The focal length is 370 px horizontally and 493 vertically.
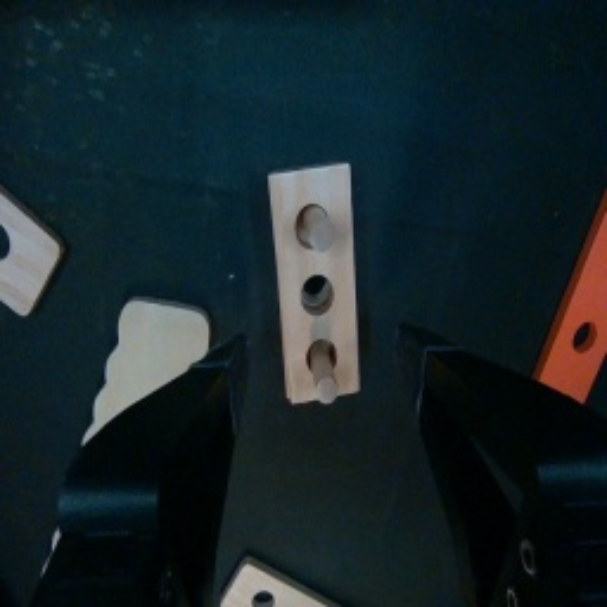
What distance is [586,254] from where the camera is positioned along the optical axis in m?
0.170

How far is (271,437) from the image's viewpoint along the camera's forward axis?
17.8cm

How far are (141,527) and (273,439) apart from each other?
0.110 metres

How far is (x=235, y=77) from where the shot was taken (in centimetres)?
13.6

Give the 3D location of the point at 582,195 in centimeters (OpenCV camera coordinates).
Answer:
(12.3, -3.5, 16.4)

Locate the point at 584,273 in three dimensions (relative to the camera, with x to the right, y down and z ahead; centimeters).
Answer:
(13.0, -1.0, 17.2)

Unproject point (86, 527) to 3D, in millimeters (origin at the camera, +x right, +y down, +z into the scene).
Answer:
(-42, 32, 70)

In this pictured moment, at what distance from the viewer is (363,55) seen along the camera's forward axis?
13.9 centimetres

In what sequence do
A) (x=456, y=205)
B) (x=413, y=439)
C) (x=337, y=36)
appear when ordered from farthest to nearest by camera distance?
(x=413, y=439), (x=456, y=205), (x=337, y=36)

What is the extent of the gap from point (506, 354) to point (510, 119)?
0.082 m

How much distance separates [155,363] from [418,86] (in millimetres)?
136

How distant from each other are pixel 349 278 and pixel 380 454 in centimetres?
7.6

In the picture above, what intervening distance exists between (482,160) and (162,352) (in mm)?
147

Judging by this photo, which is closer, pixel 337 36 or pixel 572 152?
pixel 337 36

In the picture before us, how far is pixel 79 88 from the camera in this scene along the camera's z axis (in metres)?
0.132

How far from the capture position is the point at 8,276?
0.140 meters

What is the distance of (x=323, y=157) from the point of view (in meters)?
0.147

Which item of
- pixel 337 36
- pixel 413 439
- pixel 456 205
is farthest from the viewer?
pixel 413 439

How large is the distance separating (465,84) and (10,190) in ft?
0.578

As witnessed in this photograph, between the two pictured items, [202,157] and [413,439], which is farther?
[413,439]

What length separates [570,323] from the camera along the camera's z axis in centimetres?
17.9

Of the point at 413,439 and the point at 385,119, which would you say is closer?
the point at 385,119

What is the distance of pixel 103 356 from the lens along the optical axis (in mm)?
157
